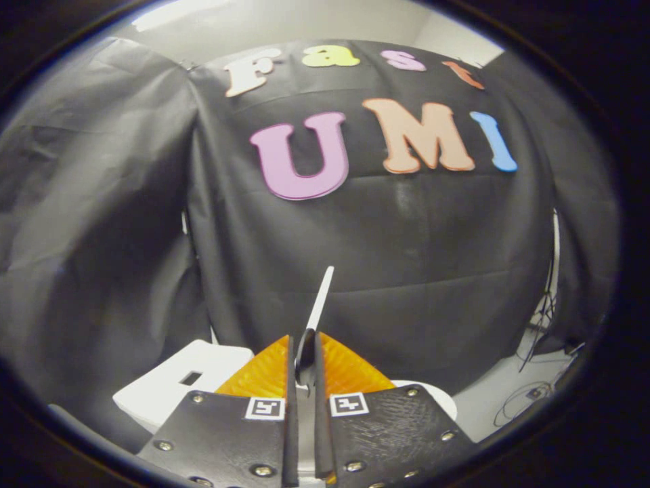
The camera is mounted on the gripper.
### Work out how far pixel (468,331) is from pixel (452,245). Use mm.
403 mm.

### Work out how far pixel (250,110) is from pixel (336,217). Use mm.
600 mm.

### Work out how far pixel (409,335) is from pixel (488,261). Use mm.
430 mm.

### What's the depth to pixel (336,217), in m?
0.710 m.

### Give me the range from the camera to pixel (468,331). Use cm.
67.8 cm.

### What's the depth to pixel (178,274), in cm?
53.9 cm.

